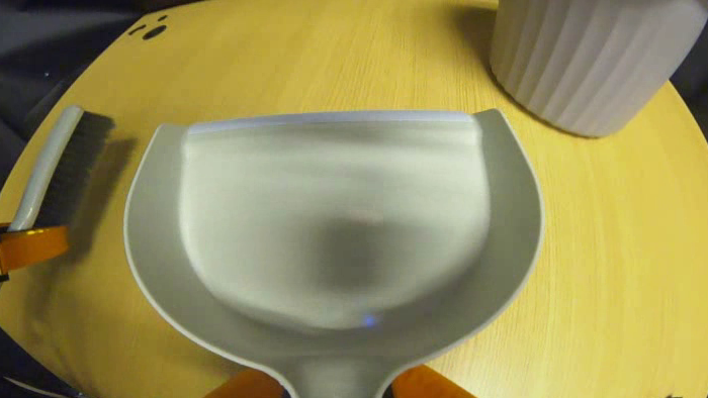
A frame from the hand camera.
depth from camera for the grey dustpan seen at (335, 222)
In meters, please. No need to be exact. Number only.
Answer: 0.17
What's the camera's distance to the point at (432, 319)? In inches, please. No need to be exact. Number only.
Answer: 5
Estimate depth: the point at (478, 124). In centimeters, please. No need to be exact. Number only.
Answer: 18
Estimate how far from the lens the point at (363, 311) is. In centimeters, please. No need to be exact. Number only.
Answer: 15
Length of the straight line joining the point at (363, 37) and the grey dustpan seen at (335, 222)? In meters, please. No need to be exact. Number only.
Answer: 0.30
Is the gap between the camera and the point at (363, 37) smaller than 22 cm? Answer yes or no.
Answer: No
